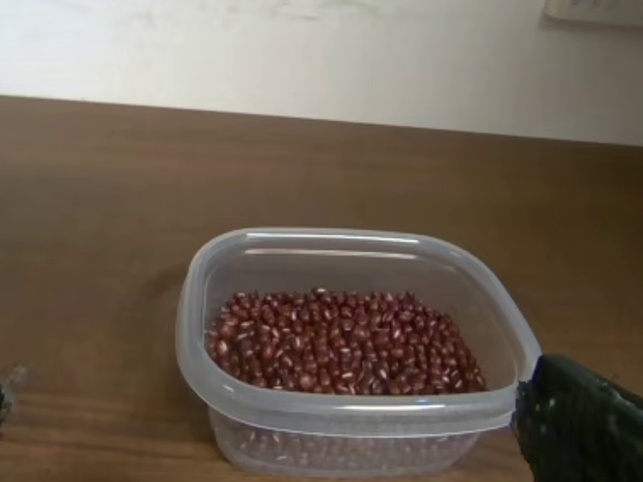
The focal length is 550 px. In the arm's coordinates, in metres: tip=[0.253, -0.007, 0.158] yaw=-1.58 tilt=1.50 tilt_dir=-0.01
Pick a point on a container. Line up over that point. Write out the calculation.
Container: pixel (290, 433)
Spot straight below the gripper: below the image
Error right in the image: about 0.020 m
Error up in the image: about 0.084 m
Image right, in the arm's axes = (cos(yaw), sin(yaw)) = (cos(-1.58), sin(-1.58)) = (-0.009, -1.000)
Image up, in the arm's axes = (-sin(yaw), cos(yaw)) = (1.000, -0.009)
Move = error right * image right + error up * image up = 0.020 * (-0.009, -1.000) + 0.084 * (1.000, -0.009) = (0.084, -0.021) m
Goal = tip + move = (0.253, -0.007) + (0.084, -0.021) = (0.337, -0.028) m
Distance to move = sqrt(0.084^2 + (-0.021)^2) = 0.087 m
Lined up before moving (within 0.02 m)? 0.087 >= 0.02, so no
